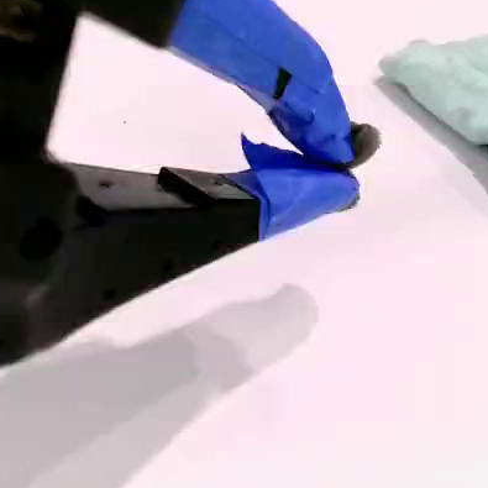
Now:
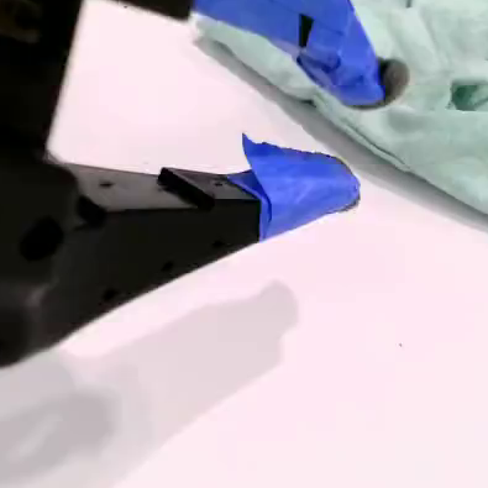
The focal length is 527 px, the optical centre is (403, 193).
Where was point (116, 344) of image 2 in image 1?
[224, 427]
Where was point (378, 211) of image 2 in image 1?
out of view
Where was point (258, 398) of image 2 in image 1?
out of view
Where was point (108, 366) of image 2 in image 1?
[210, 455]
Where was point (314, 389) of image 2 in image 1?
out of view
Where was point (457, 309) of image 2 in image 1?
out of view
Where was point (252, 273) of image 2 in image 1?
[384, 359]
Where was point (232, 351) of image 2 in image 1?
[349, 466]
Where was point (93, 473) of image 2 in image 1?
out of view
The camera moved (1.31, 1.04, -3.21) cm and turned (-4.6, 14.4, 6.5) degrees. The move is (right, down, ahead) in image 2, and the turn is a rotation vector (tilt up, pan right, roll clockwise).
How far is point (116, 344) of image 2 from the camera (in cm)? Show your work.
Same point in image 1: (224, 427)
Lens distortion: too large to triangulate
Depth by eye: about 14.8 cm
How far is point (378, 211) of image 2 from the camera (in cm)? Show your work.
Same point in image 1: out of view, so can't triangulate
Depth by eye: about 19.2 cm
